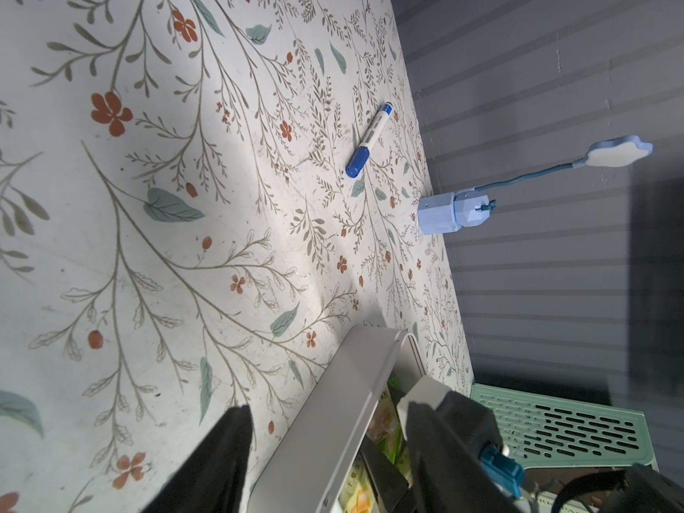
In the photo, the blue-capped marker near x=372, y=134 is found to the right of the gripper.
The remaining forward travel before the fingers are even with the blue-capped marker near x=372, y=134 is 29.5 centimetres.
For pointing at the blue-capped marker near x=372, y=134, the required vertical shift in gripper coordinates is up.
